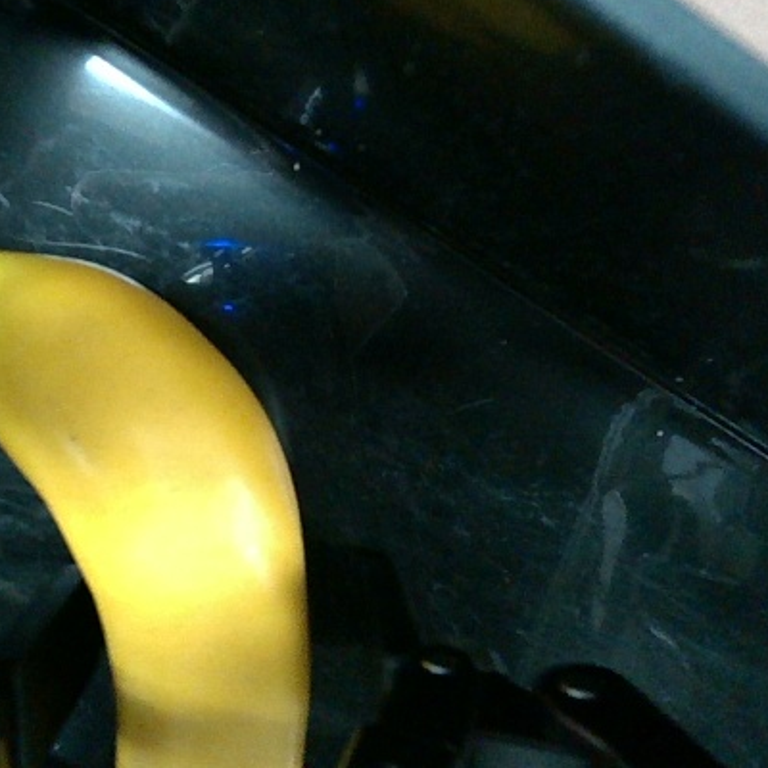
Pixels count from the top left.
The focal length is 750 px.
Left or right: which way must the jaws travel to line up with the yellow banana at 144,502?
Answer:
left
